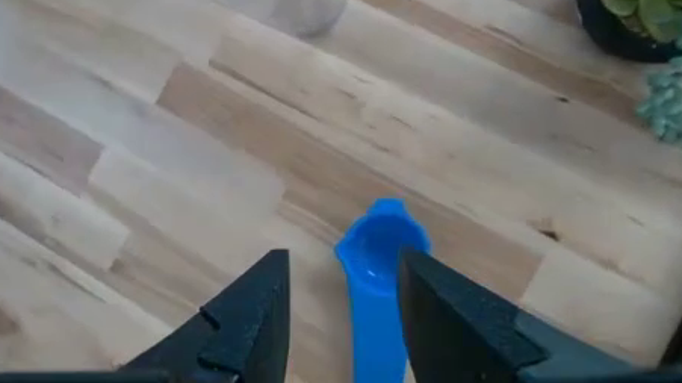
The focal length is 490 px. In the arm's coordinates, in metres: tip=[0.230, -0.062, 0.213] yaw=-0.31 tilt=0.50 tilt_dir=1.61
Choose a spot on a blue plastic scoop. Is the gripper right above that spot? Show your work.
Blue plastic scoop: at (386, 233)
Going straight down, the gripper lands at: (379, 249)
Gap right in the picture ~ 0.005 m
Gap up in the picture ~ 0.010 m
Picture right, in the arm's axes = (cos(yaw), sin(yaw)) = (cos(-0.31), sin(-0.31)) = (0.952, -0.305)
Picture up, in the arm's axes = (-sin(yaw), cos(yaw)) = (0.305, 0.952)
Move = gap right * picture right + gap up * picture up = 0.005 * (0.952, -0.305) + 0.010 * (0.305, 0.952) = (0.008, 0.008) m
New position = tip + move = (0.230, -0.062) + (0.008, 0.008) = (0.238, -0.054) m
Distance to move = sqrt(0.008**2 + 0.008**2) = 0.011 m
Lined up (within 0.02 m)? 0.011 < 0.02, so yes
